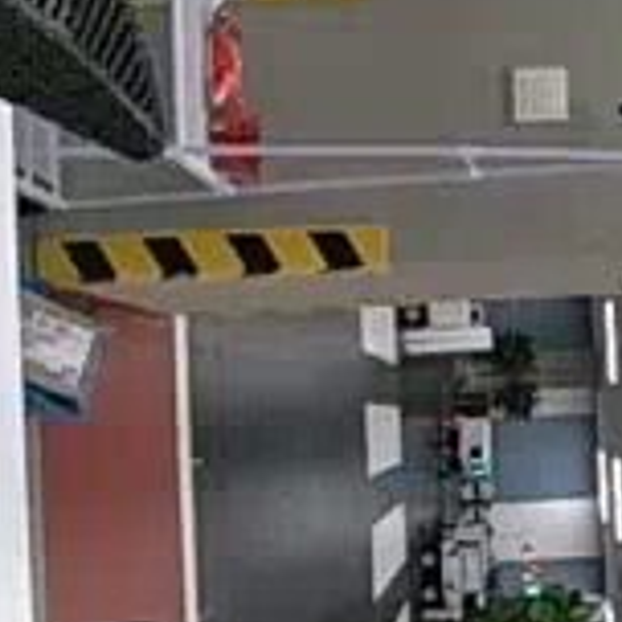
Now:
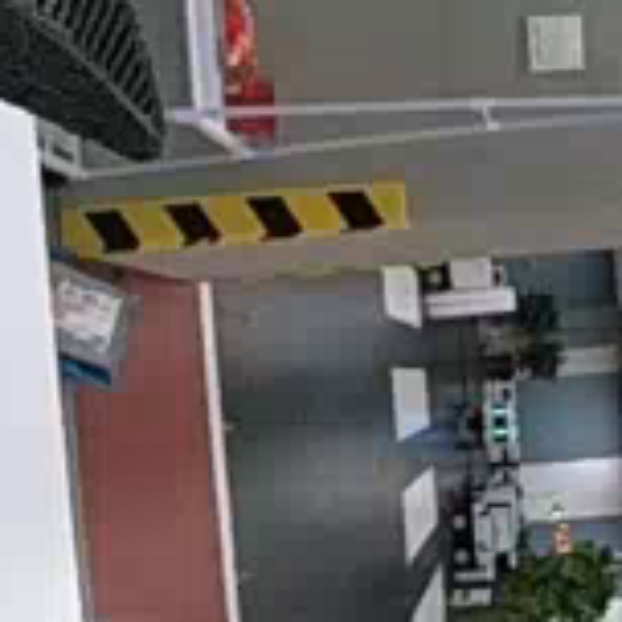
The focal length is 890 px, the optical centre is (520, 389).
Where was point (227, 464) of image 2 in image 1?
[194, 498]
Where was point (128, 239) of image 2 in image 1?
[105, 271]
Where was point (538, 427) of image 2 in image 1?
[511, 467]
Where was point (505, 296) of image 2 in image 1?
[482, 335]
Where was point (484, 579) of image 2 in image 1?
[451, 618]
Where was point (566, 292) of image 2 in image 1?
[543, 334]
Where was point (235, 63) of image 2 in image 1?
[221, 101]
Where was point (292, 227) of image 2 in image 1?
[271, 264]
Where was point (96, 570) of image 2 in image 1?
[54, 602]
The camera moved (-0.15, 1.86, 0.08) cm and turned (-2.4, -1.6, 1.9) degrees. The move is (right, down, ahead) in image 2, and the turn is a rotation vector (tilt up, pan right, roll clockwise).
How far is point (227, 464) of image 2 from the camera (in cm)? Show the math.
In image 1: (194, 498)
Lens distortion: small
Corrected for the turn = (194, 498) rotated by (2.4, 1.6, -1.9) degrees = (226, 470)
Parallax in y = 470 - 464 = 6 px, too small to triangulate
Depth ≈ 305.3 cm
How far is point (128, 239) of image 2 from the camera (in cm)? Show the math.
In image 1: (105, 271)
Lens distortion: small
Corrected for the turn = (105, 271) rotated by (2.4, 1.6, -1.9) degrees = (128, 248)
Parallax in y = 248 - 239 = 9 px, too small to triangulate
Depth ≈ 203.2 cm
